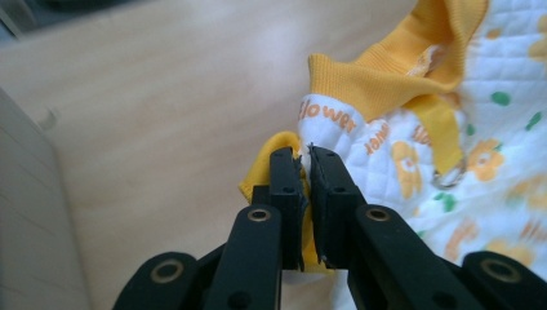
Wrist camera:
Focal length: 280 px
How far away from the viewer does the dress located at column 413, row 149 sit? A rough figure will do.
roughly 14 cm

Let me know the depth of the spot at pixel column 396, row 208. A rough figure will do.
roughly 12 cm

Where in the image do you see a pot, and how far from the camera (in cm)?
The camera can't see the pot from here.

